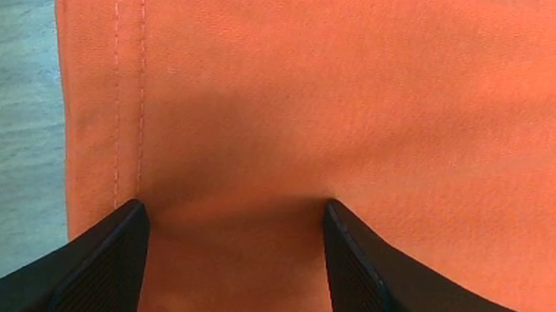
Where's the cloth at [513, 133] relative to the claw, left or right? right
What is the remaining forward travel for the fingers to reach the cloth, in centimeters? 1.1 centimeters
